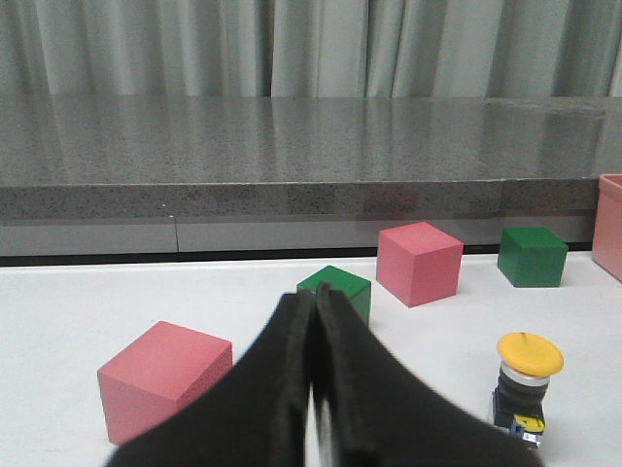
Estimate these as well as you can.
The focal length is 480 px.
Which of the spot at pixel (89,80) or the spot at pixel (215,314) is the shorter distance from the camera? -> spot at pixel (215,314)
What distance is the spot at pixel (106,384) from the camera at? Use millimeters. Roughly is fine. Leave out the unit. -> 300
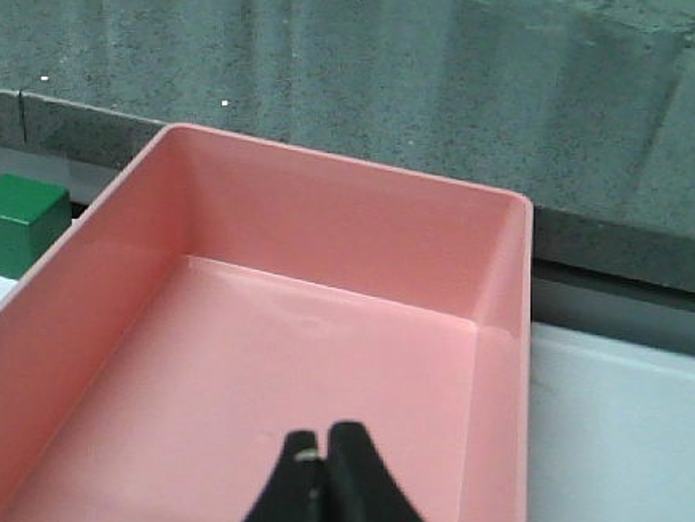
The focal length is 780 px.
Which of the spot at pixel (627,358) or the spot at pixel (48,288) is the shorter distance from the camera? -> spot at pixel (48,288)
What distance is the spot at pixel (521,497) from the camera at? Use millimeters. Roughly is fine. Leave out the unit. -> 311
